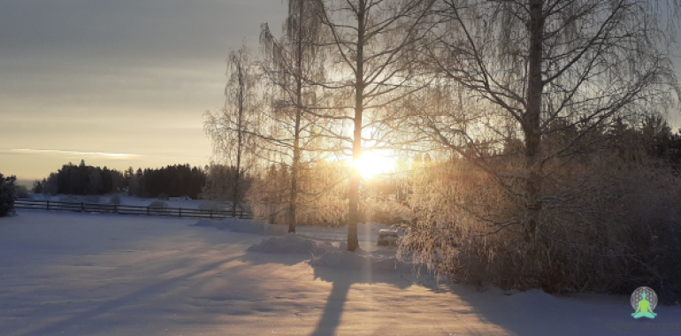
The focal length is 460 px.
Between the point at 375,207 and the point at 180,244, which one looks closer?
the point at 375,207

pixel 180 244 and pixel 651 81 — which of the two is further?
pixel 180 244

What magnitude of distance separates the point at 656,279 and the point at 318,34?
32.5ft

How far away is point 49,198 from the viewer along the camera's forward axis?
78625 millimetres

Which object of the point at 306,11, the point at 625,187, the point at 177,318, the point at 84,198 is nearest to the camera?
the point at 177,318

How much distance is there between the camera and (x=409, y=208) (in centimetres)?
912

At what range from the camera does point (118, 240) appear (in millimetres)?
17906

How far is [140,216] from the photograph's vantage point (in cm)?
3709

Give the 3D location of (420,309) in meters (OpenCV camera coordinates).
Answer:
(1.28, 2.26, 7.32)

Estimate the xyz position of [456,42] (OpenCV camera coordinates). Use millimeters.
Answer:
(2034, -2189, 7996)

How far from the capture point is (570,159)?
774 cm

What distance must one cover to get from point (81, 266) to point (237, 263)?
3.69 meters

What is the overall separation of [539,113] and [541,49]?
3.76 feet

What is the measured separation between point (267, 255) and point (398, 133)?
19.5 ft

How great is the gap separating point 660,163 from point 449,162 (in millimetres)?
4004

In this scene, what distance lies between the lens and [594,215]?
24.7 ft

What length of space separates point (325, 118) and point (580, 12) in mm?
7611

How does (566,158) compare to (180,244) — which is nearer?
(566,158)

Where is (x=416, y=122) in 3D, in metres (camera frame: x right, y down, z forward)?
(1.49, -0.90, 9.02)

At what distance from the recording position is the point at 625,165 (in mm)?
7734

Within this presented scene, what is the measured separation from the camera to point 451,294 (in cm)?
836

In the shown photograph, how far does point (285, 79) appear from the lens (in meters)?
15.4

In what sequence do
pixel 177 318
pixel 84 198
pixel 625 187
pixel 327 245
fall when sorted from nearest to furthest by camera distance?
1. pixel 177 318
2. pixel 625 187
3. pixel 327 245
4. pixel 84 198
